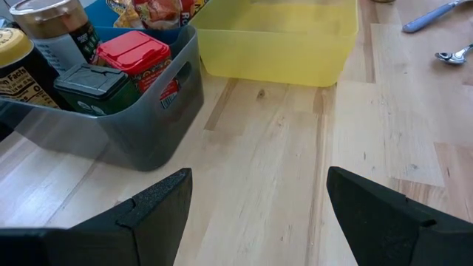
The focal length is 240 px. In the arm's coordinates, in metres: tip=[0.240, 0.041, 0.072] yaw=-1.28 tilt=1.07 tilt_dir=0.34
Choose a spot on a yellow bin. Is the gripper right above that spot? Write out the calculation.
Yellow bin: pixel (276, 41)
Going straight down, the gripper lands at: (264, 240)
Offset right in the picture ≈ 0.026 m
Offset up in the picture ≈ 0.177 m
Picture right, in the arm's axes = (cos(yaw), sin(yaw)) = (cos(-1.28), sin(-1.28)) = (0.287, -0.958)
Picture up, in the arm's axes = (-sin(yaw), cos(yaw)) = (0.958, 0.287)
Move = offset right × picture right + offset up × picture up = 0.026 × (0.287, -0.958) + 0.177 × (0.958, 0.287) = (0.177, 0.026) m
Goal = tip + move = (0.240, 0.041) + (0.177, 0.026) = (0.417, 0.067) m
Length of the move = √(0.177² + 0.026²) = 0.179 m
Lined up (within 0.02 m)? 0.179 ≥ 0.02, so no
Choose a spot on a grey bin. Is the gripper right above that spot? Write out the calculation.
Grey bin: pixel (130, 139)
Going straight down, the gripper lands at: (264, 240)
Offset right in the picture ≈ -0.100 m
Offset up in the picture ≈ 0.063 m
Picture right, in the arm's axes = (cos(yaw), sin(yaw)) = (cos(-1.28), sin(-1.28)) = (0.287, -0.958)
Picture up, in the arm's axes = (-sin(yaw), cos(yaw)) = (0.958, 0.287)
Move = offset right × picture right + offset up × picture up = -0.100 × (0.287, -0.958) + 0.063 × (0.958, 0.287) = (0.032, 0.114) m
Goal = tip + move = (0.240, 0.041) + (0.032, 0.114) = (0.272, 0.155) m
Length of the move = √(0.032² + 0.114²) = 0.118 m
Lined up (within 0.02 m)? 0.118 ≥ 0.02, so no
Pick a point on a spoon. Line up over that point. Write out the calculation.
Spoon: pixel (455, 58)
Going straight down, the gripper lands at: (264, 240)
Offset right in the picture ≈ 0.239 m
Offset up in the picture ≈ 0.197 m
Picture right, in the arm's axes = (cos(yaw), sin(yaw)) = (cos(-1.28), sin(-1.28)) = (0.287, -0.958)
Picture up, in the arm's axes = (-sin(yaw), cos(yaw)) = (0.958, 0.287)
Move = offset right × picture right + offset up × picture up = 0.239 × (0.287, -0.958) + 0.197 × (0.958, 0.287) = (0.257, -0.172) m
Goal = tip + move = (0.240, 0.041) + (0.257, -0.172) = (0.497, -0.131) m
Length of the move = √(0.257² + (-0.172)²) = 0.309 m
Lined up before the move (within 0.02 m)? 0.309 ≥ 0.02, so no
